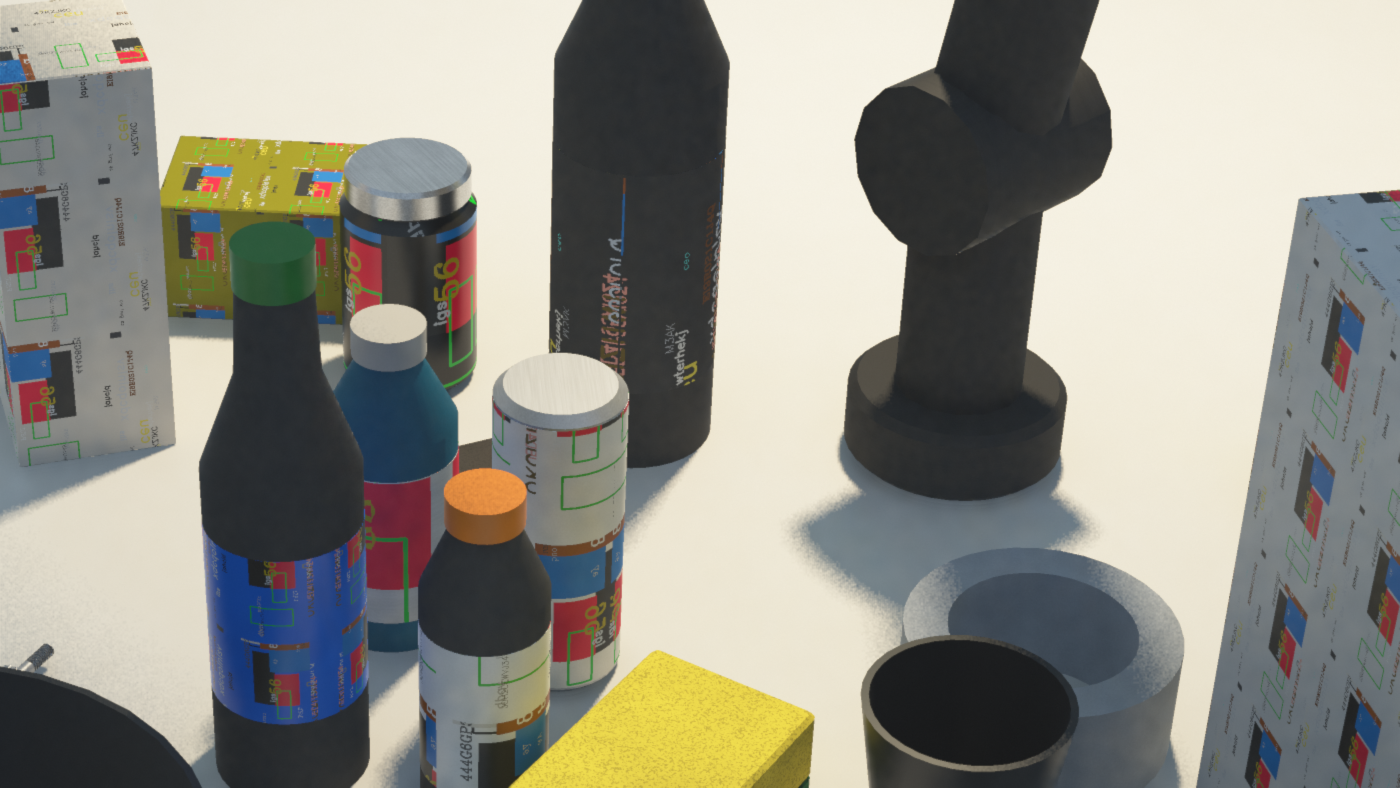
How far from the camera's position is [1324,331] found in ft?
3.013

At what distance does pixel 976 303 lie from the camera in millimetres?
1274

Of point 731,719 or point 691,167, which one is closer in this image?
point 731,719

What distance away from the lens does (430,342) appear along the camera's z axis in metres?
1.340

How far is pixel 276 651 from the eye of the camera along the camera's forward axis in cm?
107.4

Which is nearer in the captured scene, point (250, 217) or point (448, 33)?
point (250, 217)

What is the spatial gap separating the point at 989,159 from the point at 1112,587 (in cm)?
18.6

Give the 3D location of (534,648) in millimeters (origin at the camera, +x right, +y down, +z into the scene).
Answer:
(-61, 94, 1071)

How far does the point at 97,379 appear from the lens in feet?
4.226

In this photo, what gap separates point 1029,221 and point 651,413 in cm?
19.0

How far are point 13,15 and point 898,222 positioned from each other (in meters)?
0.393

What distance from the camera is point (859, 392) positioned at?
131.9 cm

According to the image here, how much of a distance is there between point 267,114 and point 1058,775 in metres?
0.722

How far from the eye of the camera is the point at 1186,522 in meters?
1.302

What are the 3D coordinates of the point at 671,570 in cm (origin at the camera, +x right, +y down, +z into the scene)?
(-1.2, 7.6, 125.4)

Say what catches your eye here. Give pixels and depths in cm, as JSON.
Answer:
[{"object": "bottle", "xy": [284, 537], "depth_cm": 104.7}]

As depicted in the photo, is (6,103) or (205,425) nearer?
(6,103)

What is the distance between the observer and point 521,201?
5.012ft
